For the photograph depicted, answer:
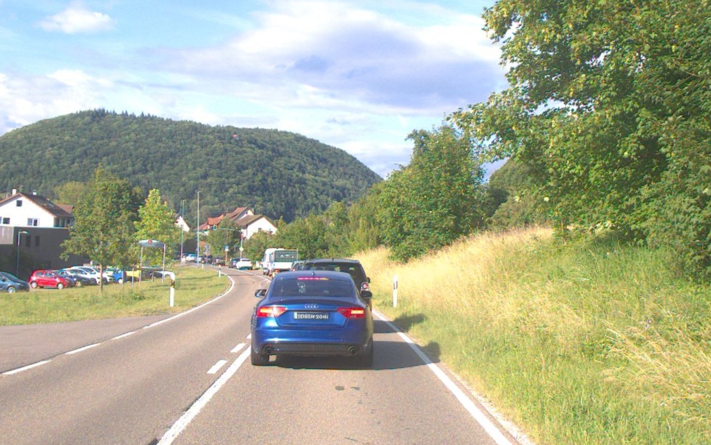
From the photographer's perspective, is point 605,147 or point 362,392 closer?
point 362,392

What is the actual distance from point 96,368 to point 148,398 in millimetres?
3069

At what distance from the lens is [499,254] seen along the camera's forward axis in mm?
38110

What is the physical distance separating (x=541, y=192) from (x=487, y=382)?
1325 cm

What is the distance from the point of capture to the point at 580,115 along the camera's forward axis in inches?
866

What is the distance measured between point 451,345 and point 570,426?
802 centimetres

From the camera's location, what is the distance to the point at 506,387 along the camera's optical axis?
10354mm

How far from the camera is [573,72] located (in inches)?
854

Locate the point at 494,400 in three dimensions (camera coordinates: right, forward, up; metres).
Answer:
(1.59, 10.28, -1.94)

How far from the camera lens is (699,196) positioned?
596 inches

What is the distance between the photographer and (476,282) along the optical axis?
93.0 ft

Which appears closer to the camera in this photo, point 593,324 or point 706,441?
point 706,441

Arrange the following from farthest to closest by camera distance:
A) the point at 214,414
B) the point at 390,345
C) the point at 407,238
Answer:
the point at 407,238, the point at 390,345, the point at 214,414

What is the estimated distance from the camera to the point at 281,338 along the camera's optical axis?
1255 centimetres

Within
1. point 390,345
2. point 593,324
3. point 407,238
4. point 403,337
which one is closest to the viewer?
point 593,324

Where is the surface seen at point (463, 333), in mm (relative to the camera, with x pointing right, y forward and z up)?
(2030, 16990, -1998)

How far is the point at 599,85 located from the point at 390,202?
41876 millimetres

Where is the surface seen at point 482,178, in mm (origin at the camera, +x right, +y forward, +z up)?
(7547, 53950, 2509)

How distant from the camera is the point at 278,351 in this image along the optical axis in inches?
496

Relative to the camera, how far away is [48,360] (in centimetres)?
1359

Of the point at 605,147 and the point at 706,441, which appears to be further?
the point at 605,147

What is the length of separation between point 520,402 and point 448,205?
42394 millimetres

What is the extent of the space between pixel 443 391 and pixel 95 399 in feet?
13.4
